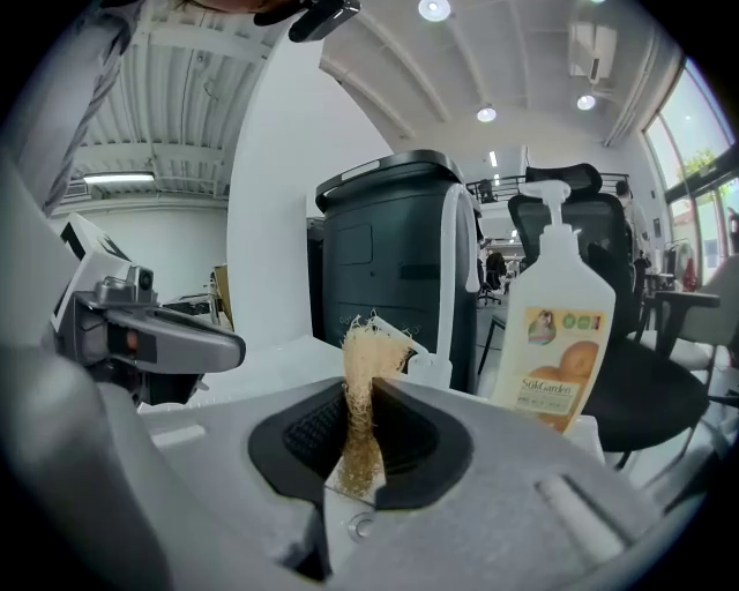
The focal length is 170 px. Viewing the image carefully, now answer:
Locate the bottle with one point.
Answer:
[560, 335]

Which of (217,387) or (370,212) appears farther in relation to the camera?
(370,212)

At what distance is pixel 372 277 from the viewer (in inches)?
20.46

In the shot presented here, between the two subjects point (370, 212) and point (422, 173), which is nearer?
point (422, 173)

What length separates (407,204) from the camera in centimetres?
44.9

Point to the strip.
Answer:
(365, 381)

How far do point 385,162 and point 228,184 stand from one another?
3321mm

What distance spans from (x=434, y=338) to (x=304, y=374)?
0.350m

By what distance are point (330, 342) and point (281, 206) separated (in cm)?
51.6

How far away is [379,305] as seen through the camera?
1.689 ft

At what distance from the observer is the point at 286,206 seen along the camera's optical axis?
0.509m

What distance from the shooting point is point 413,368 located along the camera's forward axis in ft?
0.683

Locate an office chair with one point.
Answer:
(612, 266)

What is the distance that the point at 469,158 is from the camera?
162.72 inches

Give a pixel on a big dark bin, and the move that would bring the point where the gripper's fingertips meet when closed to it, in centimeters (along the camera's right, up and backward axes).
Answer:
(387, 249), offset (6.0, 16.8, -38.0)

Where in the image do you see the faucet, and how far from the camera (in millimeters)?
(448, 277), 175 millimeters

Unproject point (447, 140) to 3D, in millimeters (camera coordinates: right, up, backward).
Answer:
(2413, 4614, -4107)

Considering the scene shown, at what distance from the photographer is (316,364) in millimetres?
408

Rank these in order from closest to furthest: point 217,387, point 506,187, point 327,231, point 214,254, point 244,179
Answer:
point 217,387
point 244,179
point 327,231
point 214,254
point 506,187

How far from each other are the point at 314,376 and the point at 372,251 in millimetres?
373

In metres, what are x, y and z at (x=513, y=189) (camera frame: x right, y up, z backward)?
(4.163, 2.900, -3.762)

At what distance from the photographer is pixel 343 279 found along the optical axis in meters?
0.585
